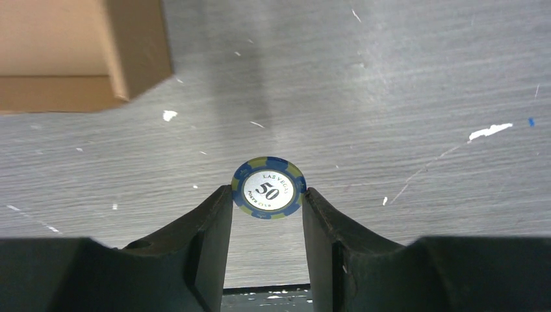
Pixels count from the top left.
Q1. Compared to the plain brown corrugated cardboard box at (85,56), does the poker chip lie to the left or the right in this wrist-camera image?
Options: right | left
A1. right

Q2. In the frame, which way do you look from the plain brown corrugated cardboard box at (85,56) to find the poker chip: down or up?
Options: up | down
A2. down

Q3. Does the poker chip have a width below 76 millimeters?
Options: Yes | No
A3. Yes

